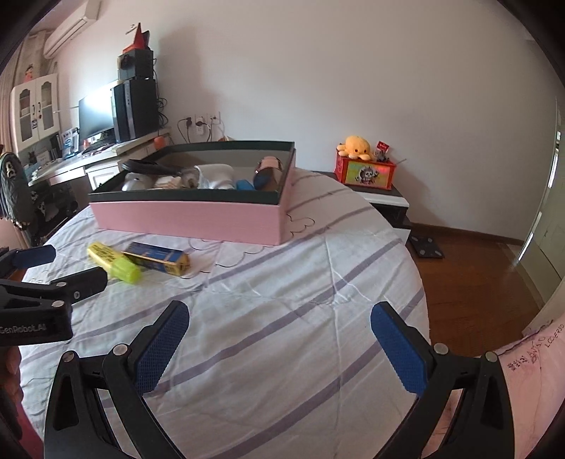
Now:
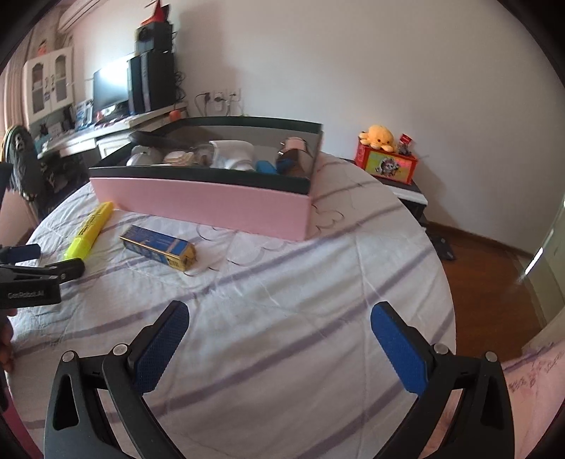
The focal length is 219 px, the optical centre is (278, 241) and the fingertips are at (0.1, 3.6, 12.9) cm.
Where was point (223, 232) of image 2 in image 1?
[211, 243]
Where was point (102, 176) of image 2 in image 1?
[100, 200]
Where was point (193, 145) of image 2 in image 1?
[180, 171]
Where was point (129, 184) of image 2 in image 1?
[126, 207]
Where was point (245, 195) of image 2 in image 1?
[227, 209]
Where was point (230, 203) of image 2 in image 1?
[215, 218]
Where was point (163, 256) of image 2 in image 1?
[162, 264]
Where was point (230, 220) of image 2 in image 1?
[216, 232]
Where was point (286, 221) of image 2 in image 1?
[264, 229]
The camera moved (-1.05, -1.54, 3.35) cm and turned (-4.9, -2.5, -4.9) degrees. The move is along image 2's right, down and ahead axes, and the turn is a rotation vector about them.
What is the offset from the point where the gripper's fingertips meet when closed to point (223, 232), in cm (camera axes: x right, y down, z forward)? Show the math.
Same point in image 1: (211, 243)
Lens distortion: small
Corrected for the turn = (211, 243) rotated by (4.9, 2.5, 4.9) degrees = (222, 219)
Shift in y = 219 − 232 = -13 px
Pixels from centre = 219 − 241 = -22 px
Depth = (focal length × move down − pixels from centre × move ahead) ÷ shift = (219 × (-1.54) − (-22) × 3.35) ÷ (-13) = (-337.26 − (-73.7)) ÷ (-13) = -263.56 ÷ (-13) = 20.3 cm
Right of the camera = (x − centre x) × depth ÷ focal length = (223 − 278) × 20.3 ÷ 219 = -5.1 cm
Down from the camera = (y − centre y) × depth ÷ focal length = (232 − 241) × 20.3 ÷ 219 = -0.8 cm
Offset = (right, down, depth) − fingertips = (-5.1, -0.8, 20.3) − (0.1, 3.6, 12.9) = (-5.2, -4.4, 7.4) cm
Is that point where the fingertips would close? no
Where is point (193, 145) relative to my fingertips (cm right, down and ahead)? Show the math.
Same point in image 1: (180, 171)
Lens distortion: too large to triangulate
Estimated depth ≈ 28.4 cm
Right of the camera ≈ -12.6 cm
Down from the camera ≈ -14.2 cm
Offset = (right, down, depth) − fingertips = (-12.6, -14.2, 28.4) − (0.1, 3.6, 12.9) = (-12.7, -17.8, 15.5) cm
Is that point where the fingertips would close? no
